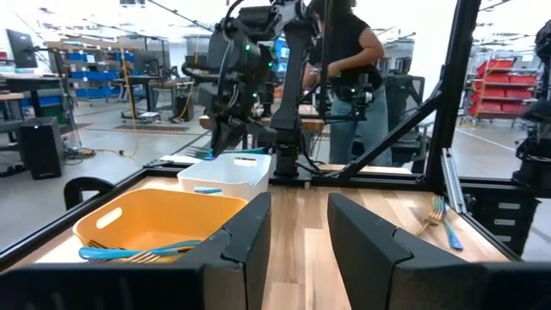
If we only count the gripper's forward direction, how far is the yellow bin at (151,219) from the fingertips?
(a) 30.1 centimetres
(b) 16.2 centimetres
a
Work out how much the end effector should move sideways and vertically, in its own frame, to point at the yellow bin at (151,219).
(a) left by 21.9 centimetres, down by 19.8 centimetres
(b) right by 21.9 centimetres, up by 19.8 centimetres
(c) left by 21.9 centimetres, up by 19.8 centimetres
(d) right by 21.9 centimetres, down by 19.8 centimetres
a
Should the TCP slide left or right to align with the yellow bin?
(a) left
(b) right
a
